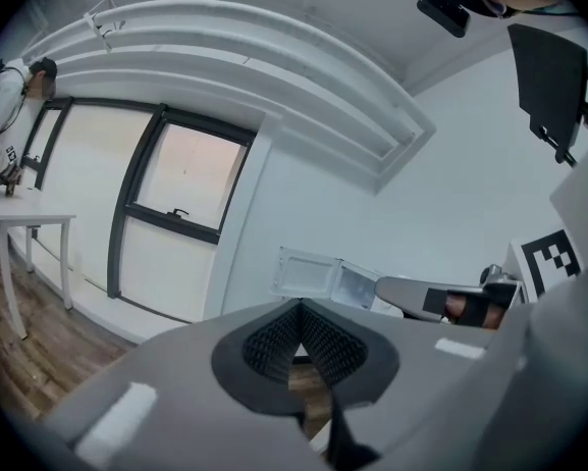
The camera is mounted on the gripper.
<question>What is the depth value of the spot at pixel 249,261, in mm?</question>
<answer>938 millimetres</answer>
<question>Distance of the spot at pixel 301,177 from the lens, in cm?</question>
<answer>97.3 centimetres</answer>
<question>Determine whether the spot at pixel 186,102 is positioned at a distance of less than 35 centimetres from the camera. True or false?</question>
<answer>false</answer>
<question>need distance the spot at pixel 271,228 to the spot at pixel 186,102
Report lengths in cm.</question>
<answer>117.1 centimetres</answer>
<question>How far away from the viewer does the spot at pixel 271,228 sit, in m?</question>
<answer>0.956 metres</answer>
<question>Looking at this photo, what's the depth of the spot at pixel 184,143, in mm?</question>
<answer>969 millimetres</answer>
